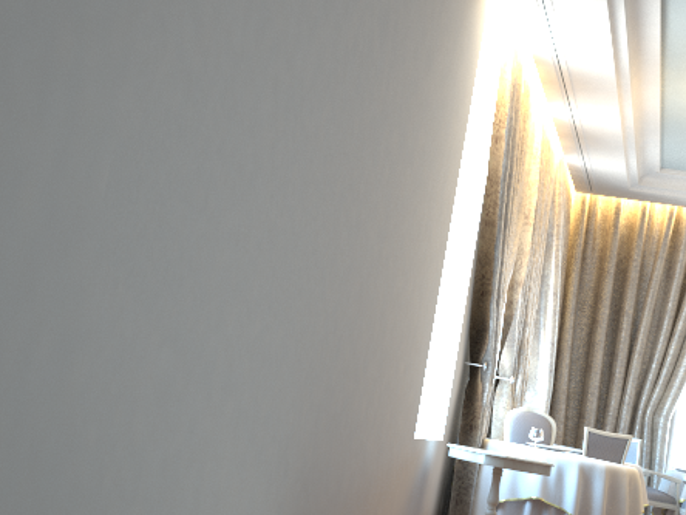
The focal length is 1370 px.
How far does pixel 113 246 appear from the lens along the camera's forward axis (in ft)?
13.9

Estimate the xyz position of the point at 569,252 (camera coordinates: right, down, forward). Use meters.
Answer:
(2.91, -0.07, 17.91)

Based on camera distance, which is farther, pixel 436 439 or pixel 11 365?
pixel 436 439

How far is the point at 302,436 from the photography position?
271 inches

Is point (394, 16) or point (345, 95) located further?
point (394, 16)

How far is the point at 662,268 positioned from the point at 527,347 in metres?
3.72

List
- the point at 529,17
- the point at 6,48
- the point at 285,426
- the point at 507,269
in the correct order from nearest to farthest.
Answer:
the point at 6,48, the point at 285,426, the point at 529,17, the point at 507,269

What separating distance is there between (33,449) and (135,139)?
1.01m

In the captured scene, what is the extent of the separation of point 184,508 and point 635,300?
509 inches

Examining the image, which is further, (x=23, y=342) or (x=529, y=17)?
(x=529, y=17)

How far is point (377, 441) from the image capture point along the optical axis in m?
8.77

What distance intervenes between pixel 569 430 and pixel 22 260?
48.0 feet

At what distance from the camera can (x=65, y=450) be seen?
412 cm

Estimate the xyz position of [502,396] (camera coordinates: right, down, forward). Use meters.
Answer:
(1.62, 1.41, 14.17)

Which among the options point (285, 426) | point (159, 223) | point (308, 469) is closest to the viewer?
point (159, 223)

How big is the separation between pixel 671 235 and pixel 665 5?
740 cm

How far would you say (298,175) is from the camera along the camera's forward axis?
6.11 metres

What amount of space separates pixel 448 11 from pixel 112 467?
5181mm

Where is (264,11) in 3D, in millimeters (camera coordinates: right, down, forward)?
(-304, -958, 5296)

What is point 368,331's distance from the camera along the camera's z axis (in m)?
8.01

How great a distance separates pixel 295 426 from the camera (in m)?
6.73

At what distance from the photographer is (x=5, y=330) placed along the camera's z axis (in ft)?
11.9

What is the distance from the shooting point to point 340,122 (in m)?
6.67
